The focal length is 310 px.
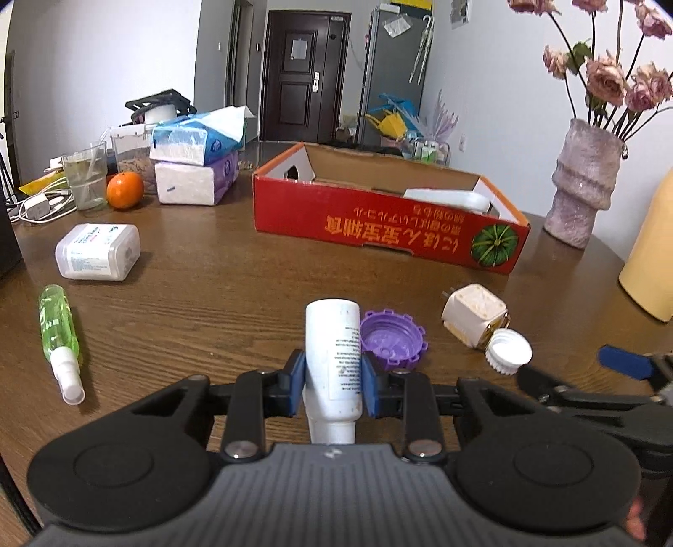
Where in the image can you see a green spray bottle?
(58,332)

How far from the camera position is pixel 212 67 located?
234.0 cm

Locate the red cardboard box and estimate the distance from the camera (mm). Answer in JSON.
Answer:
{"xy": [387, 222], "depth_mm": 345}

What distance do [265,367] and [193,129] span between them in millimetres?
344

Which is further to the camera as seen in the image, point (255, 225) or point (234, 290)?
point (255, 225)

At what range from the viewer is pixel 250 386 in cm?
9.1

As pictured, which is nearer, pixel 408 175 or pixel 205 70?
pixel 408 175

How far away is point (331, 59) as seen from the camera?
372.9 centimetres

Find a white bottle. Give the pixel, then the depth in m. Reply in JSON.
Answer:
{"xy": [334, 358], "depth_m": 0.134}

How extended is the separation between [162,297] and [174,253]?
0.261 ft

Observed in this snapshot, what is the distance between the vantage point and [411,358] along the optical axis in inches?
8.19

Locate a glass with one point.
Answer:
[84,179]

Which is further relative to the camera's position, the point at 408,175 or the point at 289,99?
the point at 289,99

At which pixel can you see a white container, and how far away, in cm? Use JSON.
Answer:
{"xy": [98, 252], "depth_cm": 24.2}

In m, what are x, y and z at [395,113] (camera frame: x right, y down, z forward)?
(0.514, -1.405, 2.357)

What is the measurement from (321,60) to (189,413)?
4874 millimetres

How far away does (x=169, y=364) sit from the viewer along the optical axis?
0.661 feet

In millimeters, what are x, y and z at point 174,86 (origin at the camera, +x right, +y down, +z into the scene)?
(-1369, -1663, 2063)

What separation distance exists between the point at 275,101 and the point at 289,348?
4785 millimetres

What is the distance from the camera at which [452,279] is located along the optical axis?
1.103 ft

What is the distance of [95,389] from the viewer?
169 mm

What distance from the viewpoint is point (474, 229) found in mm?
331
